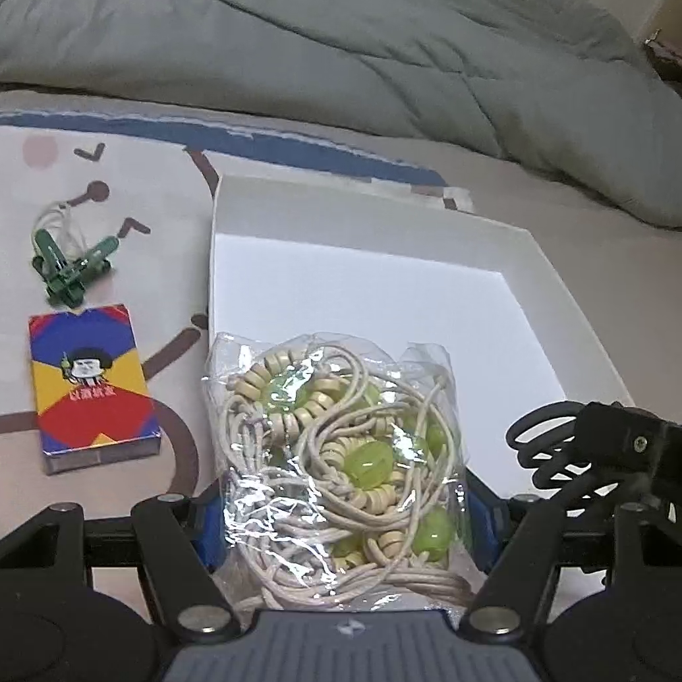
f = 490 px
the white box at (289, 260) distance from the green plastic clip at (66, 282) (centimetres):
15.7
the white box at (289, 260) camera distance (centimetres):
34.6
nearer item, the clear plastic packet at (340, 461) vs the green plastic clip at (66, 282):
clear plastic packet
